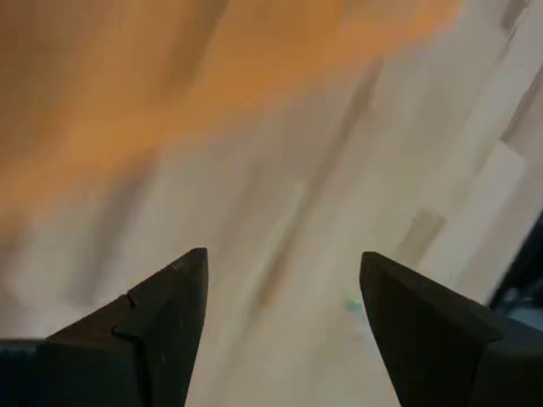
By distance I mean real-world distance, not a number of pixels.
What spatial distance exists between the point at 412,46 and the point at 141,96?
0.17 metres

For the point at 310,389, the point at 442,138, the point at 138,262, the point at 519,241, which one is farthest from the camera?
the point at 519,241

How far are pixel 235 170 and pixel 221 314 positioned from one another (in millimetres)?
97

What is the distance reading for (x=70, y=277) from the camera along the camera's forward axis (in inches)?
7.54

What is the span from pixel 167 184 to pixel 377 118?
13.8 cm

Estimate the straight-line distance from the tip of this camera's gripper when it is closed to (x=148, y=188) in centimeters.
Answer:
11.3

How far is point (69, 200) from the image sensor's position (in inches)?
7.07

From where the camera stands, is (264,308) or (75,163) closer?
(75,163)

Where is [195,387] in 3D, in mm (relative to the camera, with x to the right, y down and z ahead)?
(-53, 126, 247)

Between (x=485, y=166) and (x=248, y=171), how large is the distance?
196 mm

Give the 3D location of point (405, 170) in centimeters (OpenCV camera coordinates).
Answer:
(9.3, -2.3, 26.0)

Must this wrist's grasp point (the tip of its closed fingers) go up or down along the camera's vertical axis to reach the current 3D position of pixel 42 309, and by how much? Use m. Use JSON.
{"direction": "down", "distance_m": 0.037}

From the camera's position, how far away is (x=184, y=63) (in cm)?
18.3

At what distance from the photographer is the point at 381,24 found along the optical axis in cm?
21.9

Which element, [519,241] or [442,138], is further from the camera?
[519,241]

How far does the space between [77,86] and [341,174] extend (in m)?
0.16

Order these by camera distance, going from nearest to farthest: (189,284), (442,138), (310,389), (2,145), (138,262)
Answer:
(189,284), (2,145), (138,262), (442,138), (310,389)

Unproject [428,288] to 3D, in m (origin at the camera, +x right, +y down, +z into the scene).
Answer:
(0.034, 0.019, 0.081)

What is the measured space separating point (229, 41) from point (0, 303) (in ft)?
0.59

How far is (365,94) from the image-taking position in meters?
0.23

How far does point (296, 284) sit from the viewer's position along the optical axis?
0.832ft

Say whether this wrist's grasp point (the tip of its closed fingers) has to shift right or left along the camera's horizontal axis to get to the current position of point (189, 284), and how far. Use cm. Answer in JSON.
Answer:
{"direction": "left", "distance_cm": 2.5}

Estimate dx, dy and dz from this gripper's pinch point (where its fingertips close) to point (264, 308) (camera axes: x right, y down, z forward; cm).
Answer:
(-1.1, 5.1, 14.0)

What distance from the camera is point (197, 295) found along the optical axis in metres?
0.09

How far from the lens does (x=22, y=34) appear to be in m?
0.15

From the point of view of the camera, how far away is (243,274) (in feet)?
0.77

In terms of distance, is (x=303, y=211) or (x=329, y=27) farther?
(x=303, y=211)
